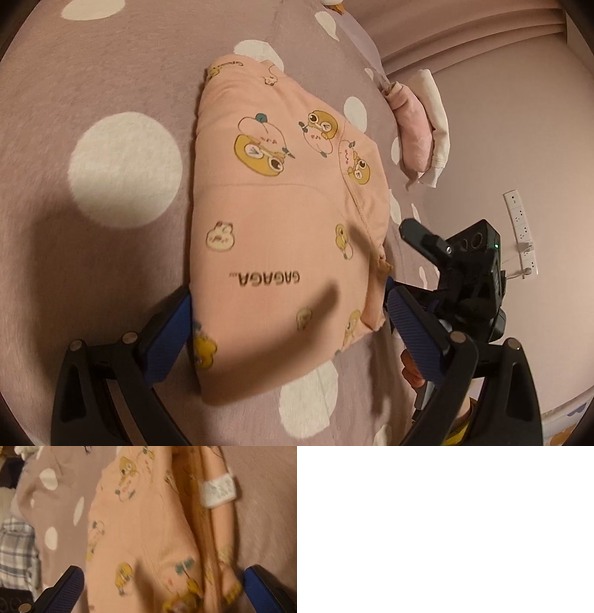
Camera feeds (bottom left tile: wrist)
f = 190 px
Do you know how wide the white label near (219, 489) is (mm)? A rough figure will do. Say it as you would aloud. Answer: twenty-five millimetres
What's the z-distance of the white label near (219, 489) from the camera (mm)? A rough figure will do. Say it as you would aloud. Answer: one hundred twenty-four millimetres
